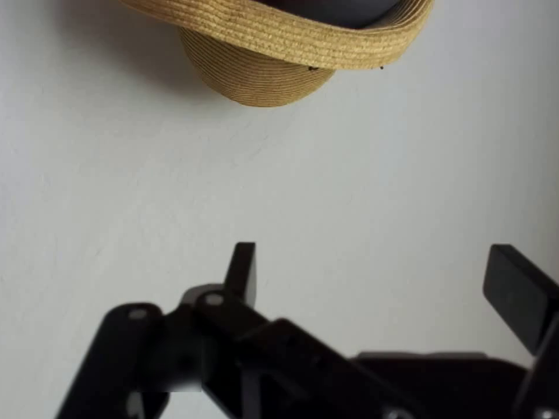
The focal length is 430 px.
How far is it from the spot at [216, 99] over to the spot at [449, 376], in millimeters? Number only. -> 477
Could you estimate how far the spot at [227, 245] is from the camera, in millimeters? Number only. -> 534
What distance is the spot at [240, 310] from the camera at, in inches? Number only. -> 4.4
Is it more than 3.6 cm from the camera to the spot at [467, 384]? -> Yes.
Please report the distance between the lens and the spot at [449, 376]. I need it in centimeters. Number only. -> 8.9
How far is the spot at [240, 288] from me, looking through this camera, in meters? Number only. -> 0.127
